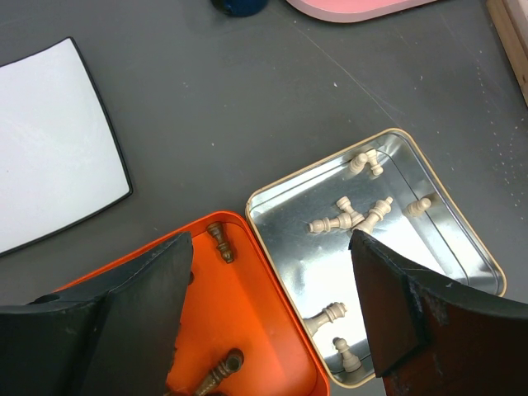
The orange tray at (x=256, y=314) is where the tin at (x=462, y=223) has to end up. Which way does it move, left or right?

Left

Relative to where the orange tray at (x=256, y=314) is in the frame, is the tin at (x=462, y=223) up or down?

Up

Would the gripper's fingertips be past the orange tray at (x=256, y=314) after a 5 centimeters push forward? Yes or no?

Yes

